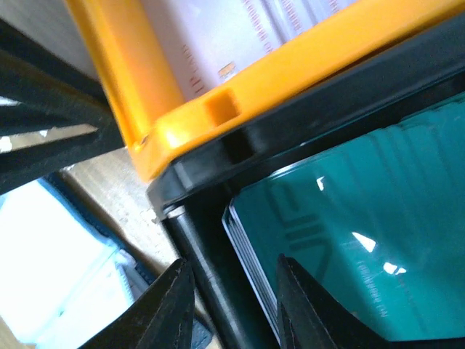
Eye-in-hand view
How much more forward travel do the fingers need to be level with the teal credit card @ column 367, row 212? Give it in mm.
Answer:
22 mm
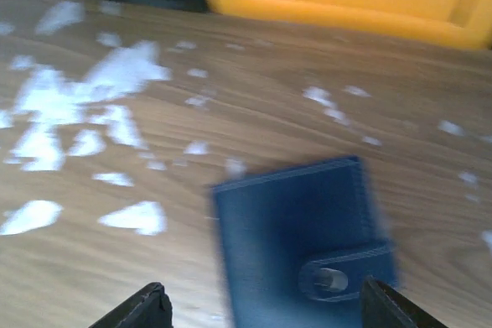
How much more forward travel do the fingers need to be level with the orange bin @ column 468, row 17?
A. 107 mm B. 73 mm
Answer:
B.
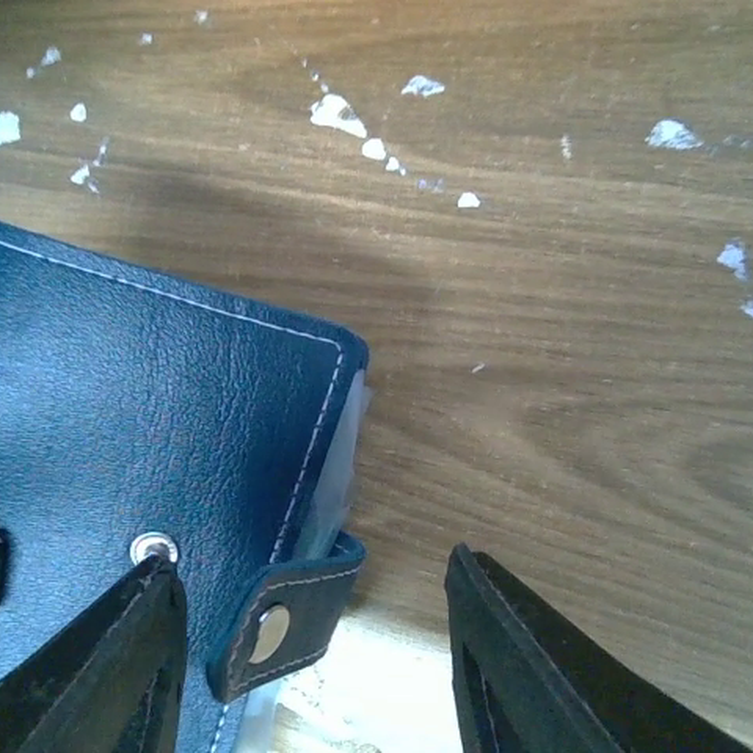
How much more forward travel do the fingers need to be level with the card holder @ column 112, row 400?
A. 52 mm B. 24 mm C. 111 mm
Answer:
B.
